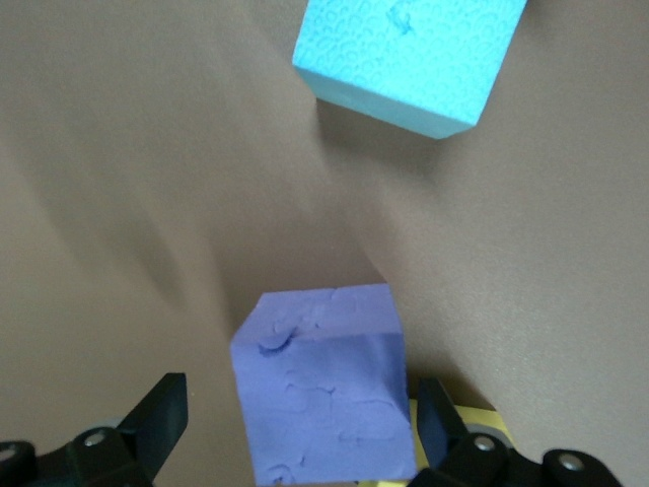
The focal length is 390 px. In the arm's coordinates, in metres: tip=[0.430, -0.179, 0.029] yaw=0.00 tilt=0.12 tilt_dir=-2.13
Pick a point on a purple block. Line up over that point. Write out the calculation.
Purple block: at (326, 391)
Going straight down, the gripper lands at: (303, 396)
Offset right in the picture ≈ 0.012 m
Offset up in the picture ≈ 0.017 m
Picture right, in the arm's axes = (cos(yaw), sin(yaw)) = (cos(0.00), sin(0.00)) = (1.000, 0.000)
Picture up, in the arm's axes = (-sin(yaw), cos(yaw)) = (0.000, 1.000)
Move = offset right × picture right + offset up × picture up = 0.012 × (1.000, 0.000) + 0.017 × (0.000, 1.000) = (0.012, 0.017) m
Target = tip + move = (0.430, -0.179) + (0.012, 0.017) = (0.442, -0.162) m
Distance to move = √(0.012² + 0.017²) = 0.021 m
Lined up before the move (within 0.02 m)? 0.021 ≥ 0.02, so no
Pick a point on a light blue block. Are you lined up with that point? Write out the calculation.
Light blue block: at (412, 56)
Going straight down, the gripper lands at: (303, 396)
Offset right in the picture ≈ 0.040 m
Offset up in the picture ≈ 0.125 m
Picture right, in the arm's axes = (cos(yaw), sin(yaw)) = (cos(0.00), sin(0.00)) = (1.000, 0.000)
Picture up, in the arm's axes = (-sin(yaw), cos(yaw)) = (0.000, 1.000)
Move = offset right × picture right + offset up × picture up = 0.040 × (1.000, 0.000) + 0.125 × (0.000, 1.000) = (0.040, 0.125) m
Target = tip + move = (0.430, -0.179) + (0.040, 0.125) = (0.470, -0.054) m
Distance to move = √(0.040² + 0.125²) = 0.131 m
Lined up (within 0.02 m)? 0.131 ≥ 0.02, so no
